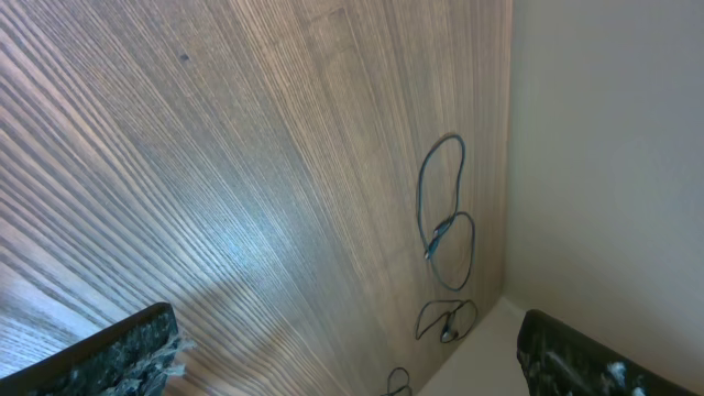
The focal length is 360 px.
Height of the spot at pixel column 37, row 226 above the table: 0.000 m
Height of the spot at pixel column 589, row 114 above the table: 0.124 m
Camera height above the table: 0.304 m
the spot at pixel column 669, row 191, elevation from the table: 0.247 m
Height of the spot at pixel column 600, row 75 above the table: 0.128 m
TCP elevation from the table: 0.254 m
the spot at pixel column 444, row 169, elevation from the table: 0.000 m
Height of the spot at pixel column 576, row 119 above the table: 0.106 m
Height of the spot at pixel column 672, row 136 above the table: 0.225 m
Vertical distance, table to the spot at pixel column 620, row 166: 0.181 m
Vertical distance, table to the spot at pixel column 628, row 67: 0.156 m
